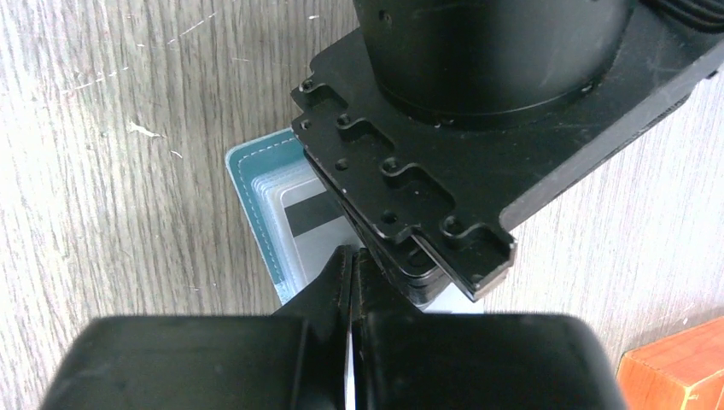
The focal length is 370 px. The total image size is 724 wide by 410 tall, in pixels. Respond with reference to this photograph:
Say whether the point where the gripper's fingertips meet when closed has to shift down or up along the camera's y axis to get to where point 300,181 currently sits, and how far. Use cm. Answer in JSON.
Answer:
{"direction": "up", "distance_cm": 2.8}

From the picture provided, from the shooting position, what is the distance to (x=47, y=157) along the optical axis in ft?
0.357

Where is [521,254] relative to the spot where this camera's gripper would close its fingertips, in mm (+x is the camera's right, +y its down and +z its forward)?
(104, 9, 78)

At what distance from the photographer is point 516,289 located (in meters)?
0.234

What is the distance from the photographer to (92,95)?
4.35 inches

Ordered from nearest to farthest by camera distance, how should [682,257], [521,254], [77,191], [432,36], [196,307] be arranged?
1. [432,36]
2. [77,191]
3. [196,307]
4. [521,254]
5. [682,257]

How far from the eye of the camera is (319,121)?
10.2 centimetres

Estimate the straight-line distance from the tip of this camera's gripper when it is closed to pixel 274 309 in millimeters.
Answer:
41

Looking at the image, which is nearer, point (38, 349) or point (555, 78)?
point (555, 78)

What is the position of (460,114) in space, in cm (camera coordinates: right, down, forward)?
(2.1, -2.0, 7.7)

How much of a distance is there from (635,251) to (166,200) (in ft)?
1.118

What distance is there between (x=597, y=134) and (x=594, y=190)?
212 mm

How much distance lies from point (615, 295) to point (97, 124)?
35.9cm

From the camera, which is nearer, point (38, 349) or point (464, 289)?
point (464, 289)

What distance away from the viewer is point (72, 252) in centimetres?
11.7

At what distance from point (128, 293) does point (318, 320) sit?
8.9cm

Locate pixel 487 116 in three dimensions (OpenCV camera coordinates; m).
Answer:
(0.027, -0.019, 0.075)

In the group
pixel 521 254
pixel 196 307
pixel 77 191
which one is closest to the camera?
pixel 77 191

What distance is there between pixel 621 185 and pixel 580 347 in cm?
28.9

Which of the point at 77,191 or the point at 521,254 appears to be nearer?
the point at 77,191

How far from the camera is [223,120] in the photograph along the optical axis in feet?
0.424

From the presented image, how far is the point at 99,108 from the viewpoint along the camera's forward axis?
11.2 centimetres

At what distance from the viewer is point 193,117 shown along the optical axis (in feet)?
0.409

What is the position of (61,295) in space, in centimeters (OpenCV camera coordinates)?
(-9.6, 2.8, 11.9)

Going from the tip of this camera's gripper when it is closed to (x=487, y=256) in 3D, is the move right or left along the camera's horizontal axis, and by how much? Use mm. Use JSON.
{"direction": "right", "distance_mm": 28}

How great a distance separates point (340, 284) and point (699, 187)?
38.5 cm

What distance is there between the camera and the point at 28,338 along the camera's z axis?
11.7 centimetres
